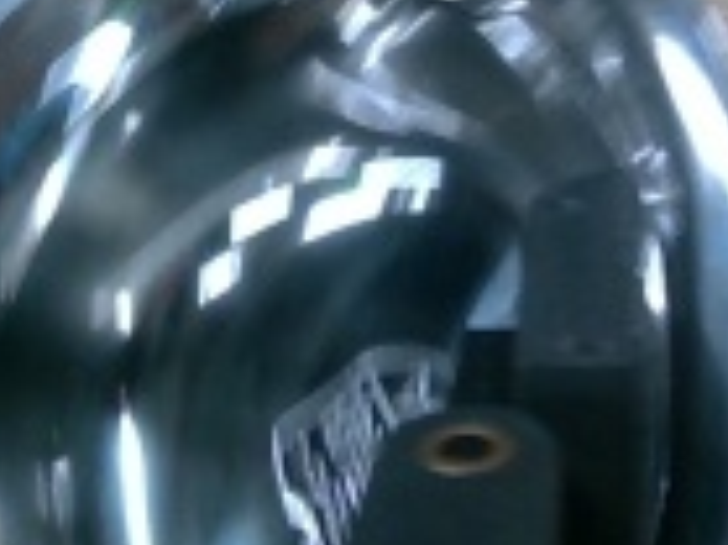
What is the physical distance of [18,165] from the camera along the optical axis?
17.5cm

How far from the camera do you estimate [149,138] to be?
0.564ft

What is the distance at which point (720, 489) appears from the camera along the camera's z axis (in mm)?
79

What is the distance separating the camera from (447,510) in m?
0.066

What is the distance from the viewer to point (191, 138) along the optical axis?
0.558ft

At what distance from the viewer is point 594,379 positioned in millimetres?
75
